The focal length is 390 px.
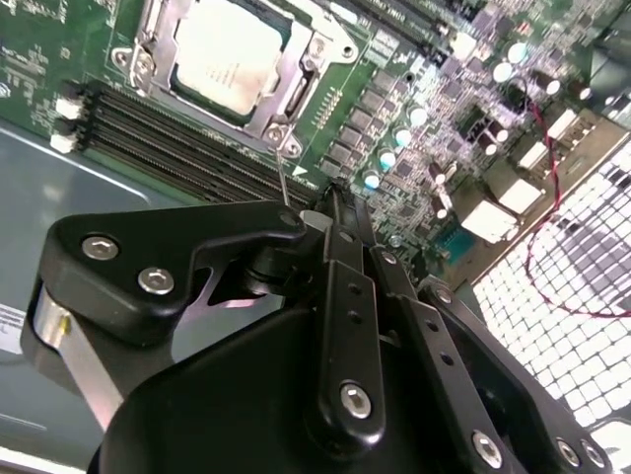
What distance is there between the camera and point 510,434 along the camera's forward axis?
8.9cm

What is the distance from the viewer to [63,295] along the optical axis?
71mm

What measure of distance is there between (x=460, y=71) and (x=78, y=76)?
19.2 centimetres

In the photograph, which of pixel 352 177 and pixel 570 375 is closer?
pixel 570 375

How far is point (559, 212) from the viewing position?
0.18 meters

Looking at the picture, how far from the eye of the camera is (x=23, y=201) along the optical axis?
18.4 centimetres

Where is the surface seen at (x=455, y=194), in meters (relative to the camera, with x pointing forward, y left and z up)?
(0.223, -0.080, 0.023)

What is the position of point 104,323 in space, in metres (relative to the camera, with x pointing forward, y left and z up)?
(0.071, 0.038, -0.016)

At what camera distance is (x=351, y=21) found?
176 millimetres

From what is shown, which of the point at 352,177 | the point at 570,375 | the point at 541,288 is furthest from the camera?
the point at 352,177

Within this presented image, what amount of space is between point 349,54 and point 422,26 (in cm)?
3.5

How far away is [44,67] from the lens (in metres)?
0.20

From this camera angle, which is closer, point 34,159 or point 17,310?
point 17,310

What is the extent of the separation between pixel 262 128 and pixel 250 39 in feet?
0.14

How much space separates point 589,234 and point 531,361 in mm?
58

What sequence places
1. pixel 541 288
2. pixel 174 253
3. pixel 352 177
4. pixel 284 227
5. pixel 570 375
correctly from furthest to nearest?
1. pixel 352 177
2. pixel 541 288
3. pixel 570 375
4. pixel 284 227
5. pixel 174 253

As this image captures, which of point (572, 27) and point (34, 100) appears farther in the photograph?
point (34, 100)

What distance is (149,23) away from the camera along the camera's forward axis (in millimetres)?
177

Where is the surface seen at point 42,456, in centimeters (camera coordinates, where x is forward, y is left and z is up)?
(11.2, 7.9, -6.4)

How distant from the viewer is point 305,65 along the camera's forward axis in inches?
7.27

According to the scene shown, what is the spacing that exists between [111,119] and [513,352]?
22.8 centimetres

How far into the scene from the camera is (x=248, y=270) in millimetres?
110

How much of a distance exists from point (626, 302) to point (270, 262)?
0.13m
